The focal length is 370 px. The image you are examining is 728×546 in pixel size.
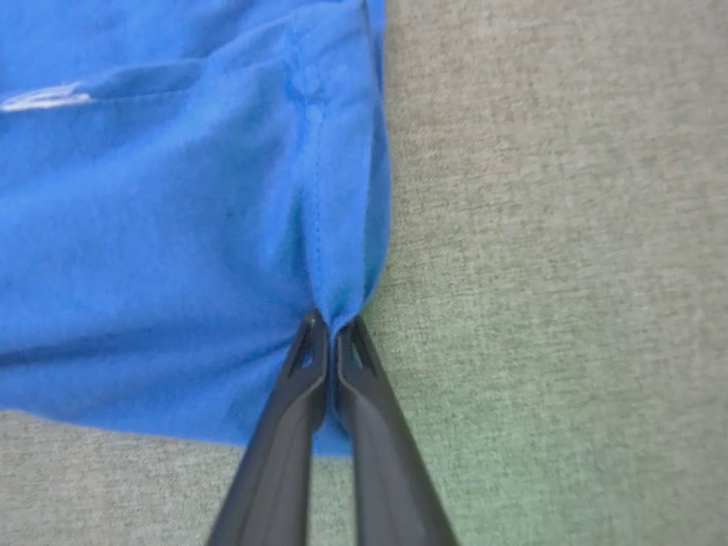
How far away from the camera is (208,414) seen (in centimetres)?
9.3

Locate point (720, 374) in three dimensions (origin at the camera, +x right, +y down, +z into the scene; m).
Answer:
(0.094, 0.027, 0.100)

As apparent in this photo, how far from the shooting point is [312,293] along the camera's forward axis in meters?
0.097

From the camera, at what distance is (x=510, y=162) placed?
0.104 metres

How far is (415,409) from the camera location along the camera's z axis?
96mm

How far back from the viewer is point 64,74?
0.102 metres

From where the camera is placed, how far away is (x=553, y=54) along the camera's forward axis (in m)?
0.109

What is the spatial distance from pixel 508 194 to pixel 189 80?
3.59 inches

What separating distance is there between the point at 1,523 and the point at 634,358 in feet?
0.586

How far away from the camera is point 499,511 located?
0.096 meters

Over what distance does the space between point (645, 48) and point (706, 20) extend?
0.91 inches

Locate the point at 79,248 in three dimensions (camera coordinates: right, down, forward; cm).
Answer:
(-7.5, -0.7, 9.2)

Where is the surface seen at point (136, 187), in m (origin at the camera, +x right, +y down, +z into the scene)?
(-0.059, -0.022, 0.093)

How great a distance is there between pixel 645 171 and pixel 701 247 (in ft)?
0.081

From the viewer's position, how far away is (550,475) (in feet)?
0.316

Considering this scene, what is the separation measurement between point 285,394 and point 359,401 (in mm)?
15

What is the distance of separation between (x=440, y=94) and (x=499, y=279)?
0.171ft

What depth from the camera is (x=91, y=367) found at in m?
0.092
